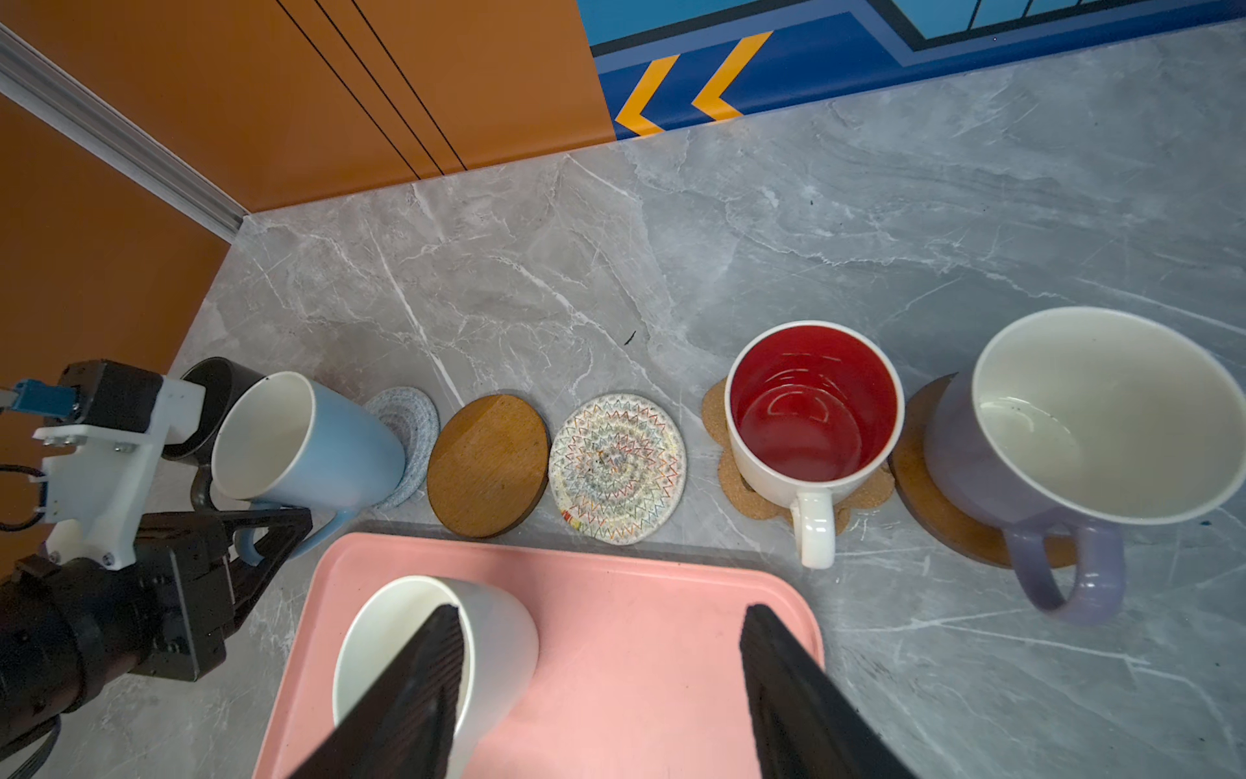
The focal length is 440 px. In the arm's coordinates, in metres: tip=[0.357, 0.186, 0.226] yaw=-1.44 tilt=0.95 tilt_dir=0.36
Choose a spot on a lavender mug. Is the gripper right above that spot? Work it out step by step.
Lavender mug: at (1087, 433)
Spot straight below the gripper: (707, 608)
Offset right in the image: about 0.212 m
Offset up in the image: about 0.076 m
Image right, in the arm's axes = (cos(yaw), sin(yaw)) = (cos(-1.44), sin(-1.44)) = (0.130, -0.991)
Image up, in the arm's axes = (-sin(yaw), cos(yaw)) = (0.991, 0.130)
Move = offset right * image right + offset up * image up = 0.212 * (0.130, -0.991) + 0.076 * (0.991, 0.130) = (0.103, -0.200) m
New position = tip + move = (0.357, 0.186) + (0.103, -0.200) = (0.460, -0.014) m
Length of the move = sqrt(0.103^2 + (-0.200)^2) = 0.225 m
Lined up (within 0.02 m)? 0.225 >= 0.02, so no
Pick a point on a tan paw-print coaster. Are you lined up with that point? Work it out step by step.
Tan paw-print coaster: at (711, 409)
Spot straight below the gripper: (707, 608)
Offset right in the image: about 0.017 m
Offset up in the image: about 0.122 m
Image right, in the arm's axes = (cos(yaw), sin(yaw)) = (cos(-1.44), sin(-1.44)) = (0.130, -0.991)
Image up, in the arm's axes = (-sin(yaw), cos(yaw)) = (0.991, 0.130)
Move = offset right * image right + offset up * image up = 0.017 * (0.130, -0.991) + 0.122 * (0.991, 0.130) = (0.123, -0.001) m
New position = tip + move = (0.357, 0.186) + (0.123, -0.001) = (0.480, 0.185) m
Length of the move = sqrt(0.123^2 + (-0.001)^2) = 0.123 m
Lined up (within 0.02 m)? 0.123 >= 0.02, so no
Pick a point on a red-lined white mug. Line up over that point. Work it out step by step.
Red-lined white mug: at (815, 393)
Spot straight below the gripper: (707, 608)
Offset right in the image: about 0.085 m
Offset up in the image: about 0.118 m
Image right, in the arm's axes = (cos(yaw), sin(yaw)) = (cos(-1.44), sin(-1.44)) = (0.130, -0.991)
Image up, in the arm's axes = (-sin(yaw), cos(yaw)) = (0.991, 0.130)
Move = offset right * image right + offset up * image up = 0.085 * (0.130, -0.991) + 0.118 * (0.991, 0.130) = (0.128, -0.069) m
New position = tip + move = (0.357, 0.186) + (0.128, -0.069) = (0.485, 0.117) m
Length of the move = sqrt(0.128^2 + (-0.069)^2) = 0.145 m
Lined up before moving (within 0.02 m)? 0.145 >= 0.02, so no
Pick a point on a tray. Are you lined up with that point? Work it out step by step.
Tray: at (633, 704)
Spot straight below the gripper: (707, 608)
Offset right in the image: about -0.049 m
Offset up in the image: about -0.049 m
Image right, in the arm's axes = (cos(yaw), sin(yaw)) = (cos(-1.44), sin(-1.44)) = (0.130, -0.991)
Image up, in the arm's axes = (-sin(yaw), cos(yaw)) = (0.991, 0.130)
Move = offset right * image right + offset up * image up = -0.049 * (0.130, -0.991) + (-0.049) * (0.991, 0.130) = (-0.055, 0.042) m
New position = tip + move = (0.357, 0.186) + (-0.055, 0.042) = (0.302, 0.228) m
Length of the move = sqrt((-0.055)^2 + 0.042^2) = 0.069 m
Lined up (within 0.02 m)? 0.069 >= 0.02, so no
